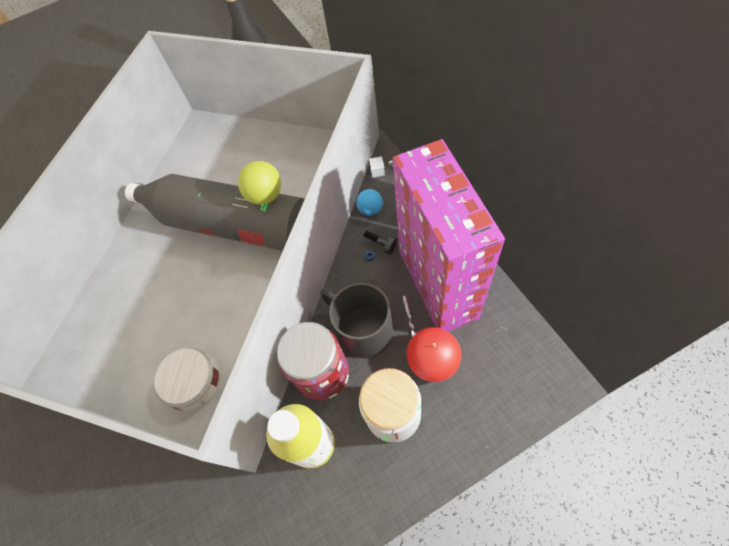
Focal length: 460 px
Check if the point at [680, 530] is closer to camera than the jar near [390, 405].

no

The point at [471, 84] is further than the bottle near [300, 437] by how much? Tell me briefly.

51.5 cm more distance.

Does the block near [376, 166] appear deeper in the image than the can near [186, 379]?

yes

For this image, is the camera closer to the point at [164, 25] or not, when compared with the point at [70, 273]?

no

